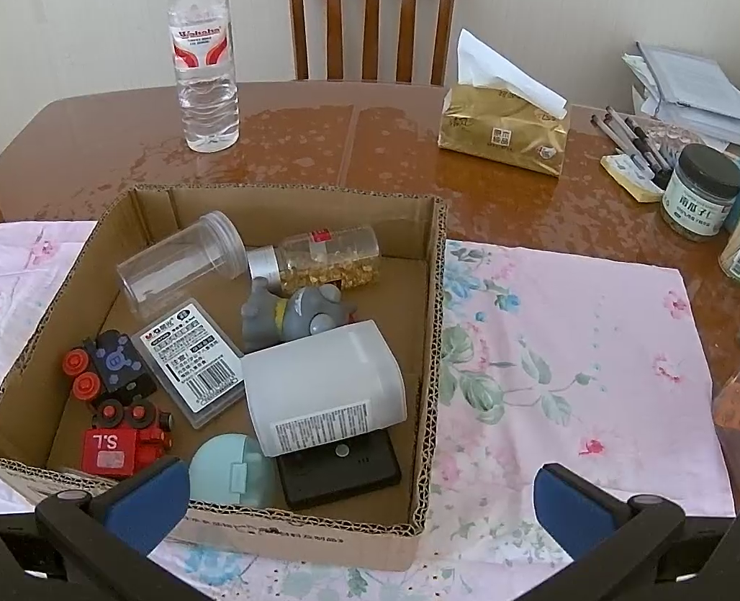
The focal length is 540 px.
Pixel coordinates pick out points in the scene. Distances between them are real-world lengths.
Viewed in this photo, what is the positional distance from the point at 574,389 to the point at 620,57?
45.97 inches

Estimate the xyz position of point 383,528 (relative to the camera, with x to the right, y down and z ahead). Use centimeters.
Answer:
(0.6, 10.0, 22.0)

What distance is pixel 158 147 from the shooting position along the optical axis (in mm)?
559

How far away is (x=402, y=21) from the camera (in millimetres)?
1109

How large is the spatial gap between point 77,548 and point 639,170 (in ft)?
1.984

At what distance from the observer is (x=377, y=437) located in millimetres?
303

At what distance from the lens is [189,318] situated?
1.158 feet

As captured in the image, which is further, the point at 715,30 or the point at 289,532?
the point at 715,30

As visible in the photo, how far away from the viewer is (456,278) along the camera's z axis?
423mm

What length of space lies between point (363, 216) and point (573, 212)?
0.734 feet

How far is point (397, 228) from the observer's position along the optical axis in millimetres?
403

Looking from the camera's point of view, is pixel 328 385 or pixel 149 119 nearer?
pixel 328 385

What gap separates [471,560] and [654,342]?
23.0 cm

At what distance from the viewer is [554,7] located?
42.93 inches

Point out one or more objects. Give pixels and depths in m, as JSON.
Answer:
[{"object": "cardboard box", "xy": [310, 538], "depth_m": 0.230}, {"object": "white container", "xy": [325, 391], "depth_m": 0.277}, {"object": "tissue pack", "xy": [501, 132], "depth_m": 0.508}, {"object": "pale blue round case", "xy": [231, 477], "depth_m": 0.274}]

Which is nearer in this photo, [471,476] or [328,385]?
[328,385]

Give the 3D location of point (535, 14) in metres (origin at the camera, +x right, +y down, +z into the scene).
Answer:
(0.394, -0.693, 1.114)

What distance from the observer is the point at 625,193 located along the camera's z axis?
0.518 meters
